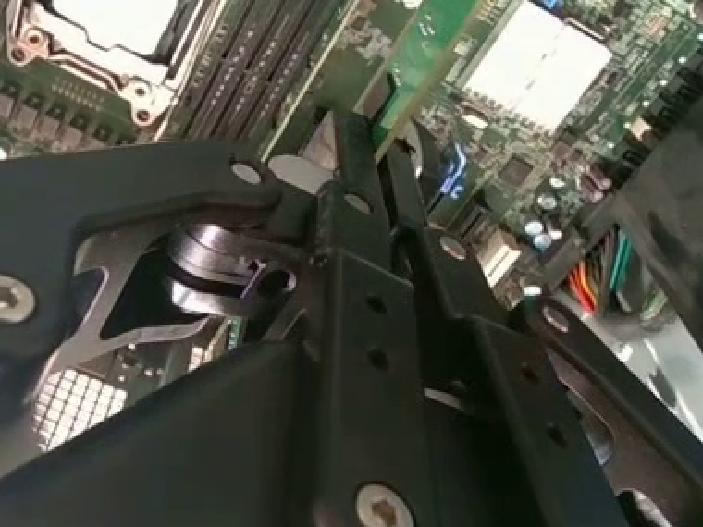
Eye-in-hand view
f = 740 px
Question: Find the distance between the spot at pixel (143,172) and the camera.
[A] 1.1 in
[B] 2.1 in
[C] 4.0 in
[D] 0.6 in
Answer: C

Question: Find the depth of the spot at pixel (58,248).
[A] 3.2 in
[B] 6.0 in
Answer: A

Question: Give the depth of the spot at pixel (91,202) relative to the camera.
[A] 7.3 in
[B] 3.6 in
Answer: B

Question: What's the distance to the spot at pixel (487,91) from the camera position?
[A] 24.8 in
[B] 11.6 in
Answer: B

